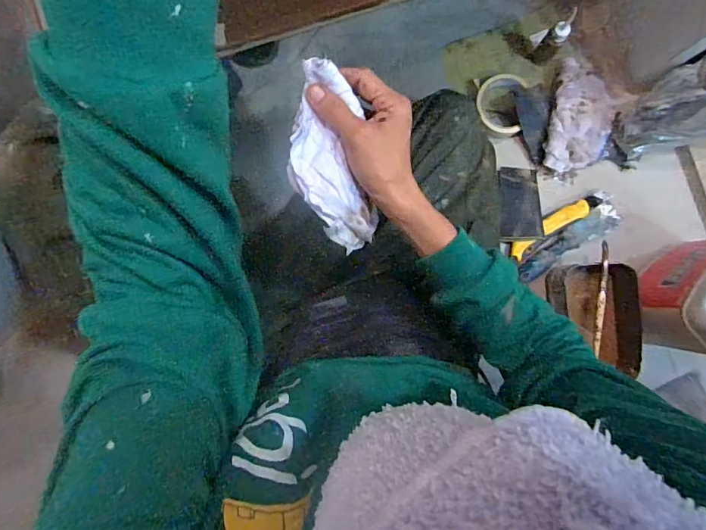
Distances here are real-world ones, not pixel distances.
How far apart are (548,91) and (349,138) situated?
0.504m

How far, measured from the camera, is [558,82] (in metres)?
0.746

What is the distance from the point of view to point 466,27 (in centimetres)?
77.7

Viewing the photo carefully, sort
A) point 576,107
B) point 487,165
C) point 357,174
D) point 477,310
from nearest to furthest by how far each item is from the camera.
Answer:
point 357,174
point 477,310
point 487,165
point 576,107

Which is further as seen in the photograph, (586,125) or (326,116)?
(586,125)

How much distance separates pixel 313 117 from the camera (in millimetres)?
417

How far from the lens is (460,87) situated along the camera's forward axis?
31.82 inches

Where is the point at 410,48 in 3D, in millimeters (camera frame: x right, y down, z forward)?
(98, -369, 790)

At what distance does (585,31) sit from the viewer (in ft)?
2.464

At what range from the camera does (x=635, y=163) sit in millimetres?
751

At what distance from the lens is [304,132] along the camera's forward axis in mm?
415

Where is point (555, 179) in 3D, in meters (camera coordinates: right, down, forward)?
(0.332, -0.139, 0.752)

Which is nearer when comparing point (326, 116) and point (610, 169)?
point (326, 116)

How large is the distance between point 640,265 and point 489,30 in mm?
475

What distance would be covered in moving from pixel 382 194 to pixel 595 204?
0.487m

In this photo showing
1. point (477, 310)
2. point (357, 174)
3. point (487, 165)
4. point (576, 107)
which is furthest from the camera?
point (576, 107)

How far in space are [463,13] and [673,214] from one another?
49.0cm

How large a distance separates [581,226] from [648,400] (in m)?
0.423

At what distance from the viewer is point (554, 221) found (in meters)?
0.733

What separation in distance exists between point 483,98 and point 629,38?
234 millimetres

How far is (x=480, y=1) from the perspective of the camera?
757 millimetres

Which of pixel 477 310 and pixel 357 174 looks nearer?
pixel 357 174

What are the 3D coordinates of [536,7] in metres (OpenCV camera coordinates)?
(0.304, -0.426, 0.761)
